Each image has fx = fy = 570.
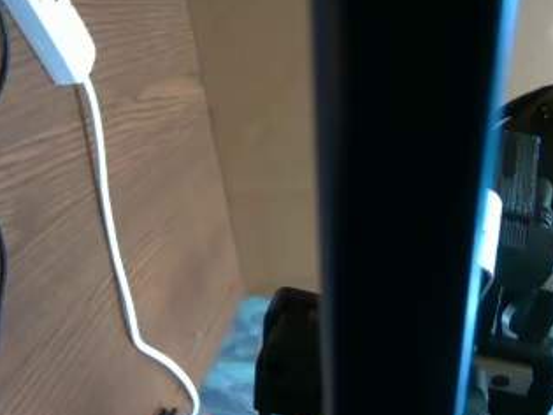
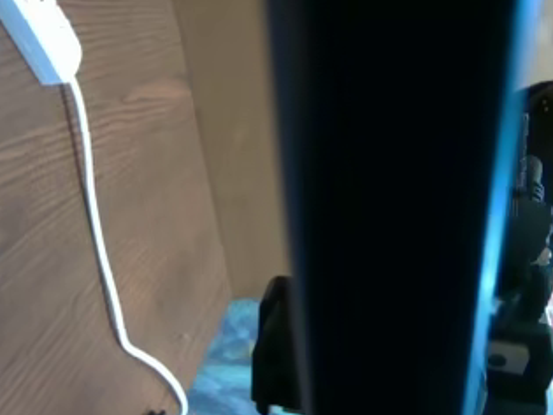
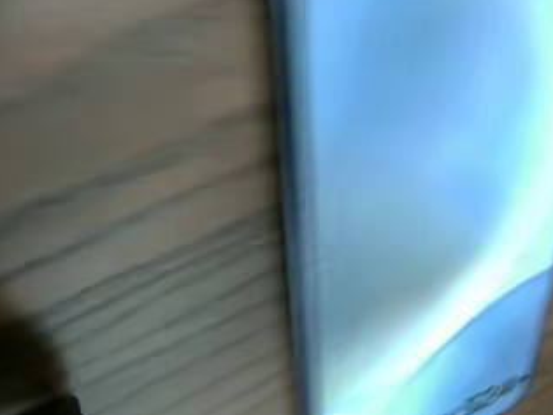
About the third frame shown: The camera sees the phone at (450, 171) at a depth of 11 centimetres.
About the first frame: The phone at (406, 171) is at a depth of 5 centimetres.
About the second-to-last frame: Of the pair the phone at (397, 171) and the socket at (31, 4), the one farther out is the socket.
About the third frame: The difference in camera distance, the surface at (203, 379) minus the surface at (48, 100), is 4 centimetres.
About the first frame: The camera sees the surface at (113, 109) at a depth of 69 centimetres.
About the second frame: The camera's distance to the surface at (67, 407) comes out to 57 centimetres.
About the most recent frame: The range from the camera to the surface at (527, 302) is 14 centimetres.
